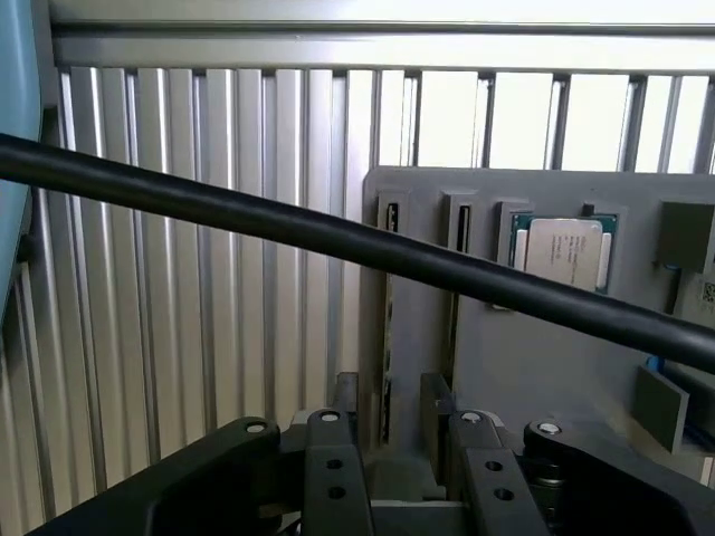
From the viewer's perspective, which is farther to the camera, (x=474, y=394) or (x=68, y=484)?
(x=68, y=484)

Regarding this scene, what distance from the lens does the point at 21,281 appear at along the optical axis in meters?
0.273

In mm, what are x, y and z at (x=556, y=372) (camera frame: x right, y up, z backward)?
(117, -58, -255)

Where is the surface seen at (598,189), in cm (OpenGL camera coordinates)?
(13.0, 4.5, -23.4)

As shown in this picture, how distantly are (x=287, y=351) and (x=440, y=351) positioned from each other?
9.2 centimetres

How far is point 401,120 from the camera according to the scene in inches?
9.52

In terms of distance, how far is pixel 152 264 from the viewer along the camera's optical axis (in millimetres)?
267

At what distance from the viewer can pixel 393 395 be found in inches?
10.02

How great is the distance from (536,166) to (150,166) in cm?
22.1

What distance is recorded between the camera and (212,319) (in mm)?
272

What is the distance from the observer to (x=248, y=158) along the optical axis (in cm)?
25.1

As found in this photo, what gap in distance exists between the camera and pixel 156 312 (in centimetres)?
27.2

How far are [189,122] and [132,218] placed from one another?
0.220ft

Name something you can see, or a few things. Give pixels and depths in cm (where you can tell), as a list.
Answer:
- black cable (334,237)
- CPU (561,250): 22.8 cm
- ram (389,323): 25.0 cm
- grey parts holder (525,369): 25.5 cm

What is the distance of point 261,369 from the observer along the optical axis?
0.273 metres

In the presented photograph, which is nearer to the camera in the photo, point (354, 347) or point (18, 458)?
point (354, 347)

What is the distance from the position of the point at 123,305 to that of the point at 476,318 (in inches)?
8.48

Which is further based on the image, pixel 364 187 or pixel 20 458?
pixel 20 458
